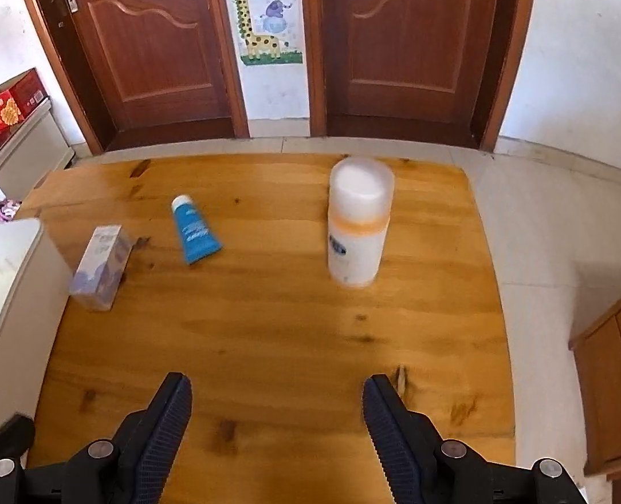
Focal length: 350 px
[request] point (458,145) further than 290cm from cam
Write 1 for yes and 0 for no.
[reply] 0
[request] What's the length of the vector from point (232,389) to point (500,101)?
[reply] As the crow flies, point (232,389) to point (500,101) is 163.4cm.
[request] Under 300cm from the camera, point (500,101)? Write 1 for yes and 0 for no.
[reply] 1
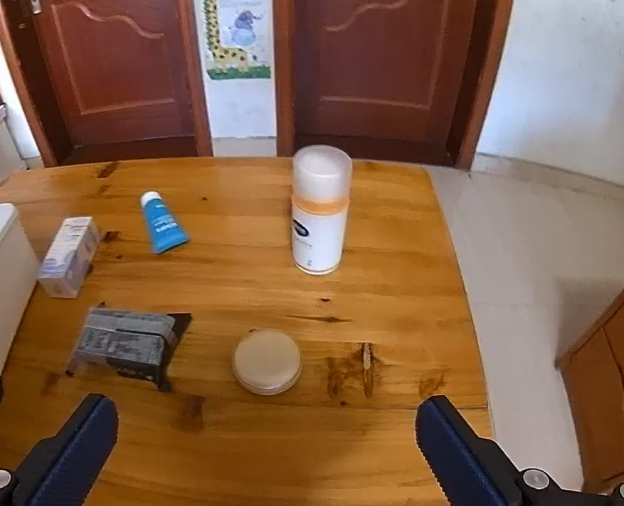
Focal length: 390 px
[request] point (554,384) further than 140cm from cam
Write 1 for yes and 0 for no.
[reply] 0
[request] What's the length of the vector from point (293,103) to point (560,181)?
[reply] As the crow flies, point (293,103) to point (560,181) is 141.7cm.
[request] Under 290cm from the camera, point (111,84)? Write 1 for yes and 0 for no.
[reply] 1
